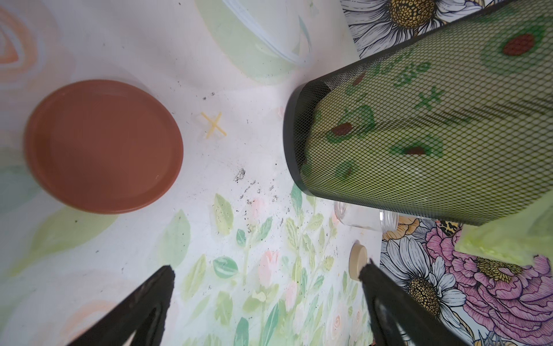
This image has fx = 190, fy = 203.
Measured from the camera, the copper-orange lid @ (103, 146) is 118mm away.
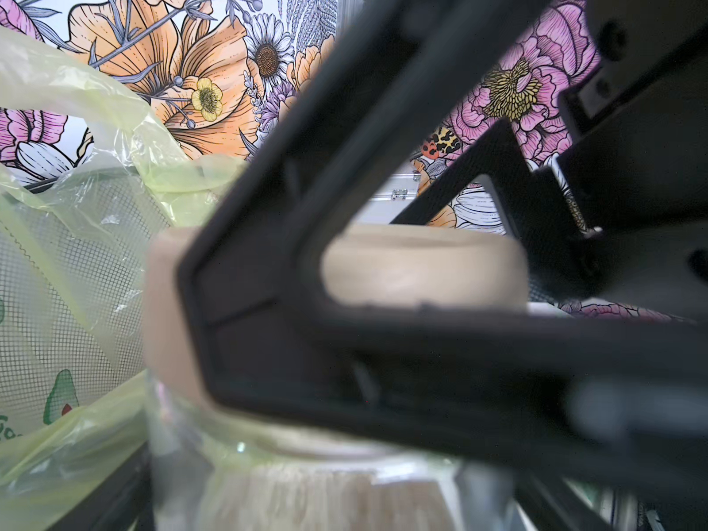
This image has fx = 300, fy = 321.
Measured from the camera, the moldy rice @ (309, 499) is 60mm away.
